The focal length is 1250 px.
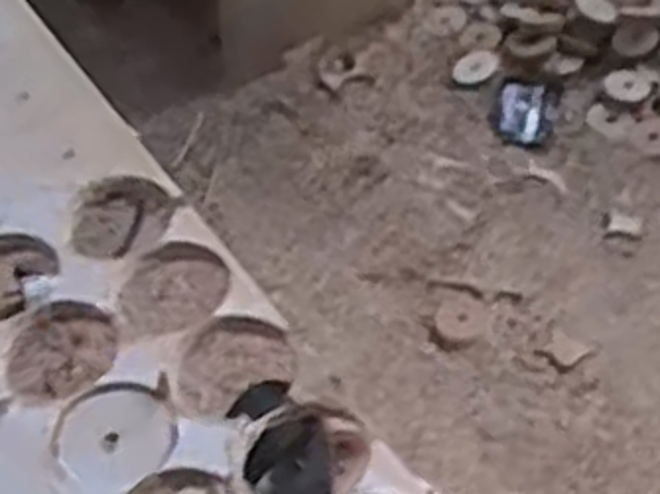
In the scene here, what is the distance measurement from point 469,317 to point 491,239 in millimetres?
132

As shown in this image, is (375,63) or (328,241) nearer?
(328,241)

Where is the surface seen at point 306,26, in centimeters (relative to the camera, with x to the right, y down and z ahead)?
(-3.0, -27.4, 157.6)

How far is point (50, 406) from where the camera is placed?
554mm

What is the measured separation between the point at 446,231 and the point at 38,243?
0.794 metres

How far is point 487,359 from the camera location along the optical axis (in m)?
1.211

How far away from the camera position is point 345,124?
1.494 metres

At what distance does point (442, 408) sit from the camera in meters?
1.170

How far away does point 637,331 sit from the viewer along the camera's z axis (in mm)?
1228

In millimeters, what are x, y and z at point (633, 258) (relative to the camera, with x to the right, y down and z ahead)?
(317, 13, 1316)

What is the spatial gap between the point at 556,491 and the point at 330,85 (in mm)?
648

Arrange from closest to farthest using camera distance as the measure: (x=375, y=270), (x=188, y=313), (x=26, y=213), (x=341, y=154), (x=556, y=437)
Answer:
(x=188, y=313)
(x=26, y=213)
(x=556, y=437)
(x=375, y=270)
(x=341, y=154)

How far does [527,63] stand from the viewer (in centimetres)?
156.5

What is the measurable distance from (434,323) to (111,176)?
2.139ft

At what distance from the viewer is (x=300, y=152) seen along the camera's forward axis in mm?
1471

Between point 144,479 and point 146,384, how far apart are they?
48 millimetres

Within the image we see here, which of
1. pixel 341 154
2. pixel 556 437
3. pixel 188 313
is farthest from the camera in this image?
pixel 341 154

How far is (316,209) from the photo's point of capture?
1.397 metres

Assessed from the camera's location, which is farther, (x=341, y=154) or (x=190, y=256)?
(x=341, y=154)

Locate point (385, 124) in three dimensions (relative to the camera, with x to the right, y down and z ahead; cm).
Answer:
(6.5, -14.4, 149.4)

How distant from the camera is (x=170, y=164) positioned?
1.437 meters

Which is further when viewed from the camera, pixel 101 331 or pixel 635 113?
pixel 635 113

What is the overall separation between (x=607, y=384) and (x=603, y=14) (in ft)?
1.956
